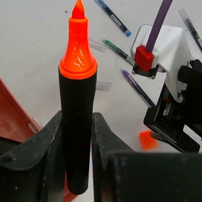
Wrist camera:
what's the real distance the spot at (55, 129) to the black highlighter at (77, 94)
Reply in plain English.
A straight line from the spot at (55, 129) to the black highlighter at (77, 94) would be 20 millimetres long.

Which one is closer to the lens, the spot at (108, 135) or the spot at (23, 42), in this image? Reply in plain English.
In this photo, of the spot at (108, 135) and the spot at (23, 42), the one closer to the camera is the spot at (108, 135).

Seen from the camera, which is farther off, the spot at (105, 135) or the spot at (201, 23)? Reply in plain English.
In terms of distance to the camera, between the spot at (105, 135) and the spot at (201, 23) the larger belongs to the spot at (201, 23).

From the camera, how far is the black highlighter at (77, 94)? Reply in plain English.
From where the picture was taken, the black highlighter at (77, 94) is about 104 millimetres away.

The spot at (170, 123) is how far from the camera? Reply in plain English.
The spot at (170, 123) sits 270 millimetres from the camera.

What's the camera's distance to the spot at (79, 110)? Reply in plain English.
The spot at (79, 110) is at a depth of 110 millimetres.

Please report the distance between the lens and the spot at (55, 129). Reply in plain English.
From where the picture was taken, the spot at (55, 129) is about 108 millimetres away.

